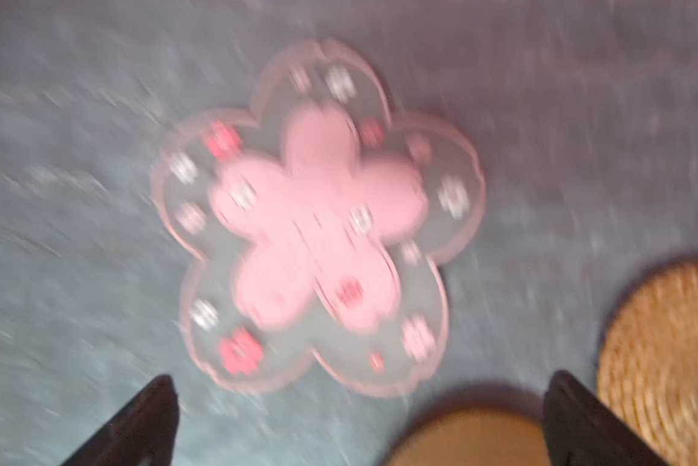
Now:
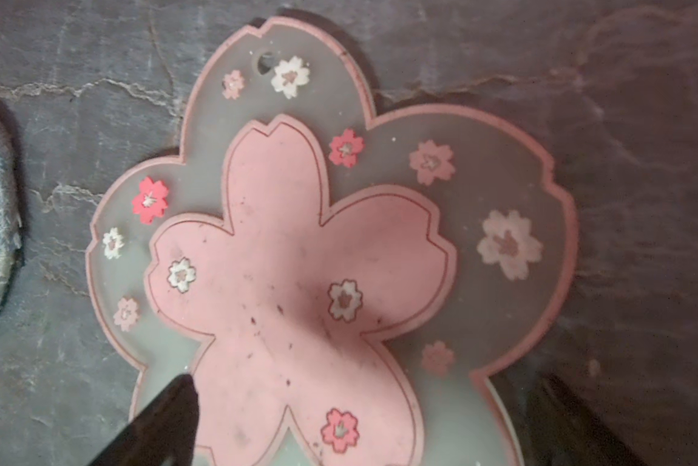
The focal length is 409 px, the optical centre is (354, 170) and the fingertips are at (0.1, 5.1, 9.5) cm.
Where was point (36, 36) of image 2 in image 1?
[2, 51]
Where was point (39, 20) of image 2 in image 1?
[6, 39]
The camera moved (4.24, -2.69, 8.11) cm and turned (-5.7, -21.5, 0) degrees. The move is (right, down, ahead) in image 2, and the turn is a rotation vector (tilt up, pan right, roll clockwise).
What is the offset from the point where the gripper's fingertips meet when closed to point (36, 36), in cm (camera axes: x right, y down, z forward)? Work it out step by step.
Match in image 1: (2, 51)
Lens distortion: small
With the camera's turn undone = (2, 51) rotated by (5.7, 21.5, 0) degrees = (205, 34)
Shift in x = 205 - 36 = 169 px
Pixels from centre = 205 - 354 = -149 px
Depth = (focal length * move right - pixels from centre * move ahead) / shift = (409 * 4.24 - (-149) * 8.11) / 169 = (1734.16 - (-1208.39)) / 169 = 2942.55 / 169 = 17.4 cm
Right of the camera ≈ -13.6 cm
Down from the camera ≈ -5.3 cm
From the fingertips = (right, down, depth) - fingertips = (-13.6, -5.3, 17.4) - (0.1, 5.1, 9.5) = (-13.7, -10.4, 7.9) cm
Between the fingers? no
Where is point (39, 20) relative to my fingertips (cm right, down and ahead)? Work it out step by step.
Match in image 1: (6, 39)
Lens distortion: small
With the camera's turn undone = (6, 39) rotated by (5.7, 21.5, 0) degrees = (208, 24)
Shift in x = 208 - 39 = 169 px
Pixels from centre = 208 - 354 = -146 px
Depth = (focal length * move right - pixels from centre * move ahead) / shift = (409 * 4.24 - (-146) * 8.11) / 169 = (1734.16 - (-1184.06)) / 169 = 2918.22 / 169 = 17.3 cm
Right of the camera ≈ -13.4 cm
Down from the camera ≈ -5.9 cm
From the fingertips = (right, down, depth) - fingertips = (-13.4, -5.9, 17.3) - (0.1, 5.1, 9.5) = (-13.5, -11.0, 7.8) cm
Between the fingers? no
